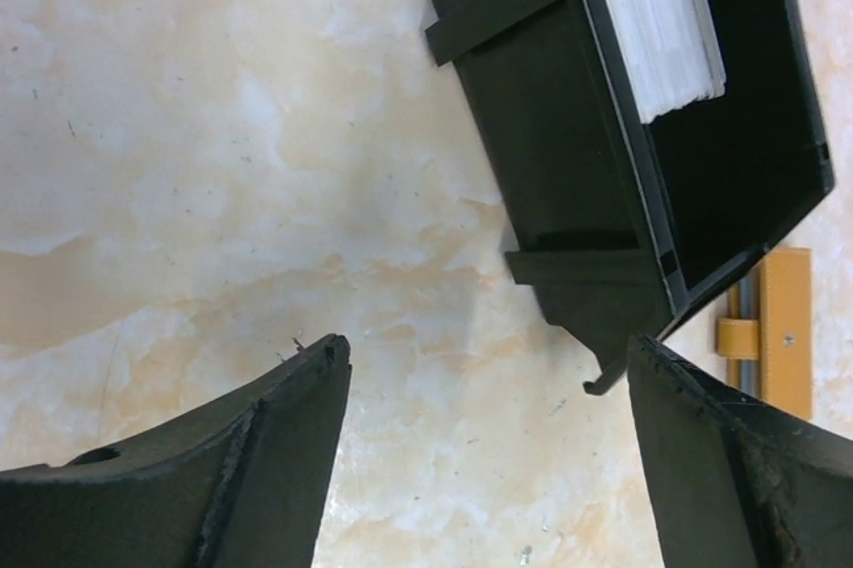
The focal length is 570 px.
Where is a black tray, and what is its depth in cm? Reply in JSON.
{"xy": [652, 207], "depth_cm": 16.8}
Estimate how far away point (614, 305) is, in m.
0.197
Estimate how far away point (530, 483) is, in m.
0.244
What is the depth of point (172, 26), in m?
0.165
